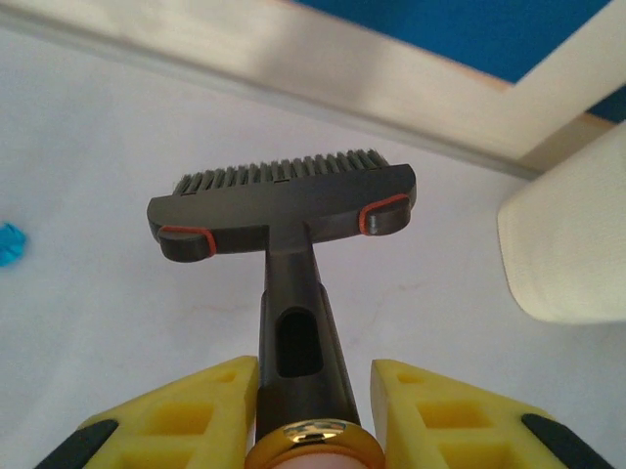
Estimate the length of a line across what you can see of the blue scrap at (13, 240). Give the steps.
True size ≈ 3.8 cm
Edge pixels: (13, 225), (13, 264)
Apparent size = 264 - 225 = 39 px
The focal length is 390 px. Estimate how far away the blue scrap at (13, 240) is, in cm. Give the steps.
Depth = focal length * true size / apparent size = 390 * 3.8 / 39 = 38.0 cm
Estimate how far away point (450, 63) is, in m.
0.498
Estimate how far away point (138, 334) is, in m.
0.385
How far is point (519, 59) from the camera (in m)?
0.481
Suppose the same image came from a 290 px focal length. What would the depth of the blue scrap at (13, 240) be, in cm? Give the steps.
Depth = focal length * true size / apparent size = 290 * 3.8 / 39 = 28.3 cm
